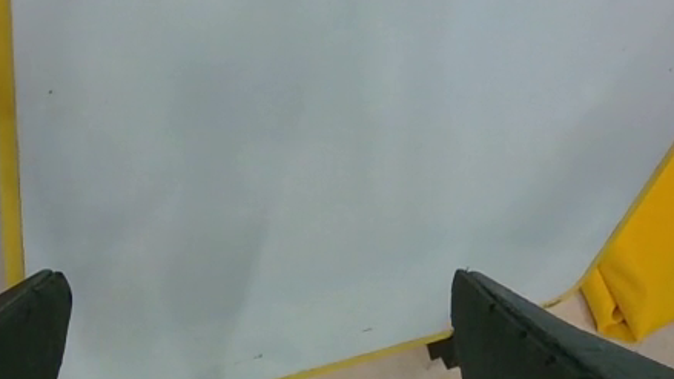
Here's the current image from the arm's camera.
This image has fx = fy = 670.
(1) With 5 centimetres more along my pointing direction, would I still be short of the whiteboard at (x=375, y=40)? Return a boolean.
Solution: True
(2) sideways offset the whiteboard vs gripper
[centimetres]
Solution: Right: 3.8 centimetres
